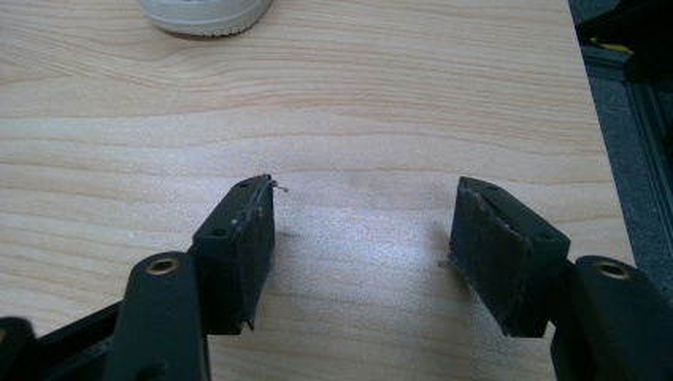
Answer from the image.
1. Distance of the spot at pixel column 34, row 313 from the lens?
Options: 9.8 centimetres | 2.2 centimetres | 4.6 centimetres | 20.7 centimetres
9.8 centimetres
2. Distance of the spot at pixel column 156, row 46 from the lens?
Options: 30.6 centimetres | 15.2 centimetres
15.2 centimetres
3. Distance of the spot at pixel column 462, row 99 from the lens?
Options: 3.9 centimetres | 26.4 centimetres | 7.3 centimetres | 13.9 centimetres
13.9 centimetres
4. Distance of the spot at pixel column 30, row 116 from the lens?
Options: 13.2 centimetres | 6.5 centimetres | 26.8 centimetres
13.2 centimetres
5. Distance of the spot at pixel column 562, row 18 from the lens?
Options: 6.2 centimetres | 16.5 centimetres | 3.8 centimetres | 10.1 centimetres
16.5 centimetres
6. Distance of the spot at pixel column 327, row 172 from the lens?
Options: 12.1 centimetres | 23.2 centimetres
12.1 centimetres
